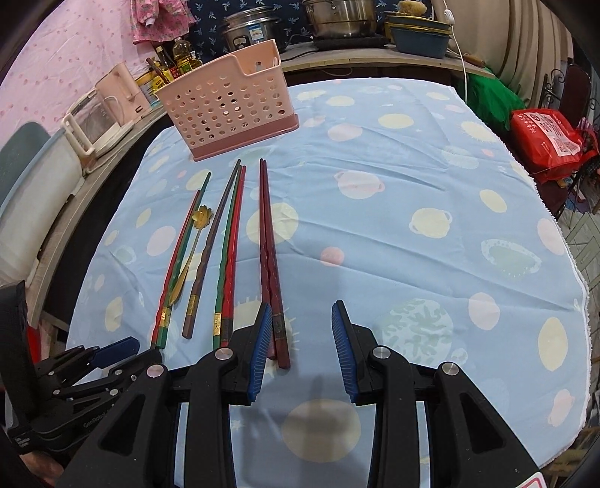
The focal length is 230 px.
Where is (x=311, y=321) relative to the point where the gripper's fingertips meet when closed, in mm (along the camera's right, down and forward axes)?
(6, 12, 31)

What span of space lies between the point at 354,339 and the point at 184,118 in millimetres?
359

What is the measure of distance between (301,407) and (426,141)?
307 mm

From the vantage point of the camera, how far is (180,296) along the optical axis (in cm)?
19.8

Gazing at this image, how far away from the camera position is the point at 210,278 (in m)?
0.20

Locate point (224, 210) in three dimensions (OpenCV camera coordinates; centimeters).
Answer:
(-8.6, -4.8, 24.8)

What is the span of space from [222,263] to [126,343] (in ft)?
0.43

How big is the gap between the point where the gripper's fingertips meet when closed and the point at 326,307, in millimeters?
38

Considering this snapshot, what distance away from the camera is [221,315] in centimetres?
17.3

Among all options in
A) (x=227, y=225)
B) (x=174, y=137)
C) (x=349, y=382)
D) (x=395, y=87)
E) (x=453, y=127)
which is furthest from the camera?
(x=174, y=137)

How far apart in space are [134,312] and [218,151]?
10.37 inches

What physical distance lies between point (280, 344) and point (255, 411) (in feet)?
0.18

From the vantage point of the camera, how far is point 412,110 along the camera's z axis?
0.29 metres

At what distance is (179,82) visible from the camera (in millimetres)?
221

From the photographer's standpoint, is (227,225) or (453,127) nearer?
(227,225)

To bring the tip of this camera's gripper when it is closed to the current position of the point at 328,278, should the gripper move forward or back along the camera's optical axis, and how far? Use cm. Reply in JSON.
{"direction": "forward", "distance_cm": 4.5}

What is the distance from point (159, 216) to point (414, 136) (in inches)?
14.20

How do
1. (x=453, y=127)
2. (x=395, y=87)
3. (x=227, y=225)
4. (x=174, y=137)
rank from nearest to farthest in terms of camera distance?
(x=227, y=225) → (x=453, y=127) → (x=395, y=87) → (x=174, y=137)

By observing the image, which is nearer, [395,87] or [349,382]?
[349,382]

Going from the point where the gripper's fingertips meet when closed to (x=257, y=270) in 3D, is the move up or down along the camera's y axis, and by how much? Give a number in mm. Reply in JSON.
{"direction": "up", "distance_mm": 21}

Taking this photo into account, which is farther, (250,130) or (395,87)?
(395,87)

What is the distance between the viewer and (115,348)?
0.15 meters

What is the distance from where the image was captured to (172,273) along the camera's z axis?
0.21 metres

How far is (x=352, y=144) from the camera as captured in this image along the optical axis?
0.26m

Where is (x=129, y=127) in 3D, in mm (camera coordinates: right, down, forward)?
(-528, -383, 487)

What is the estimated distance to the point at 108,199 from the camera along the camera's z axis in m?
0.54

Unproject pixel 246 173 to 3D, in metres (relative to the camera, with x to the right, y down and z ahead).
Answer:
(-0.070, -0.100, 0.277)
